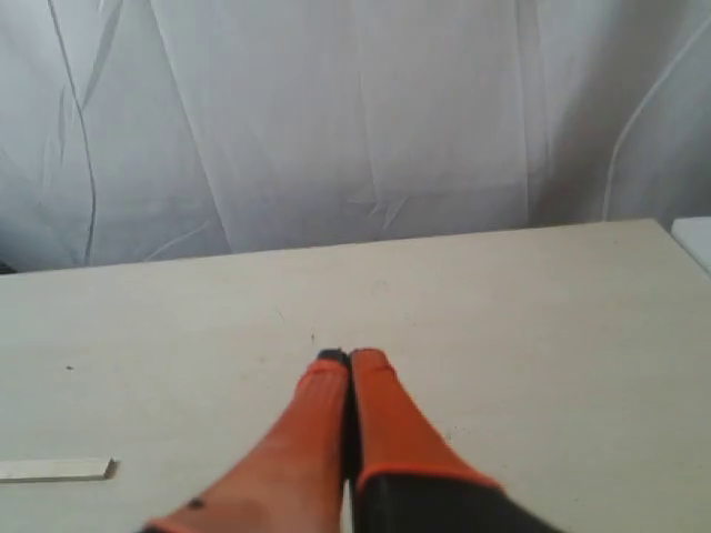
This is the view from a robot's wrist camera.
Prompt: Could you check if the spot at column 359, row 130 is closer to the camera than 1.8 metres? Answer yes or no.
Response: yes

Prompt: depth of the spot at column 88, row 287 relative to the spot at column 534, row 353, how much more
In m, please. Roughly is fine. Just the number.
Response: 0.19

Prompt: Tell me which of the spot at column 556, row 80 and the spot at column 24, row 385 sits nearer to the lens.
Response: spot at column 24, row 385

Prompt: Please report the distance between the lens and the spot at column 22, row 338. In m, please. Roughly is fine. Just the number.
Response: 0.65

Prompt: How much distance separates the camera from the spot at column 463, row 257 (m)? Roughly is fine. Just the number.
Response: 0.69

